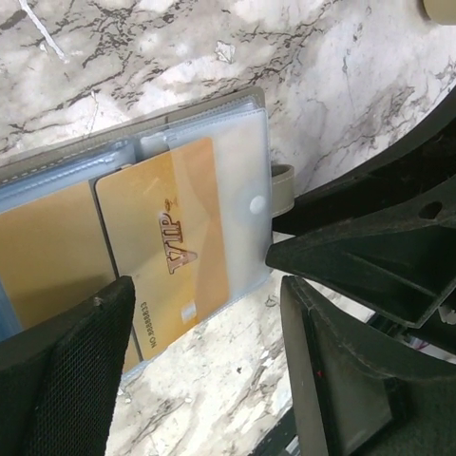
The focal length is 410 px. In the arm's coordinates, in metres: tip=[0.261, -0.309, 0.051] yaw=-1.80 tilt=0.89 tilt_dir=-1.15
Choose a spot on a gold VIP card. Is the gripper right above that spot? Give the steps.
Gold VIP card: at (172, 237)
Where the gripper would land: (161, 260)
Offset right in the picture ≈ 0.006 m
Offset up in the picture ≈ 0.009 m
Picture right, in the arm's axes = (cos(yaw), sin(yaw)) = (cos(-1.80), sin(-1.80)) = (-0.227, -0.974)
Picture up, in the arm's axes = (-sin(yaw), cos(yaw)) = (0.974, -0.227)
Move = offset right × picture right + offset up × picture up = 0.006 × (-0.227, -0.974) + 0.009 × (0.974, -0.227) = (0.007, -0.008) m
Goal = tip + move = (0.261, -0.309) + (0.007, -0.008) = (0.268, -0.317) m
Distance to move = √(0.007² + (-0.008)²) = 0.011 m
Lined up (within 0.02 m)? 0.011 < 0.02, so yes
